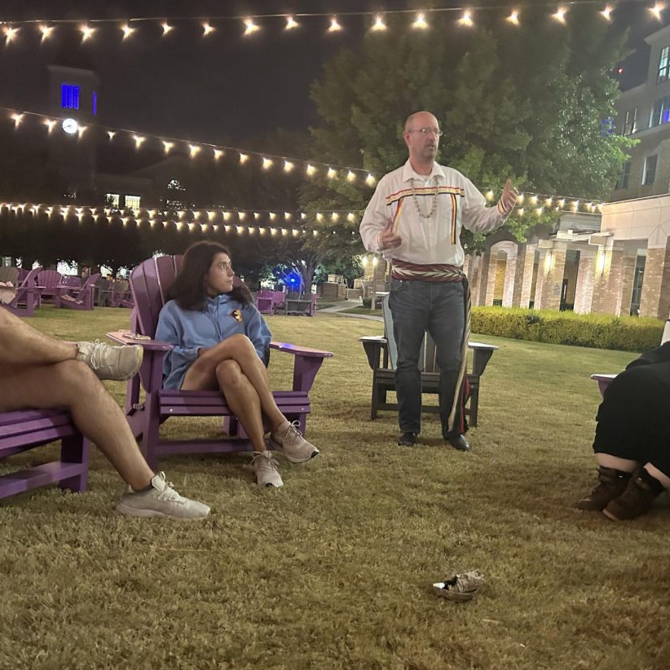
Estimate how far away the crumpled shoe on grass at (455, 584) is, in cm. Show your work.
Edges: (433, 591), (484, 578)
Physical size ≈ 17.0 cm
Size in the image = sqrt((484 - 433)^2 + (591 - 578)^2) = 53 px
Focal length ≈ 680 px
Depth = focal length * physical size / size in the image = 680 * 17.0 / 53 = 218.1 cm
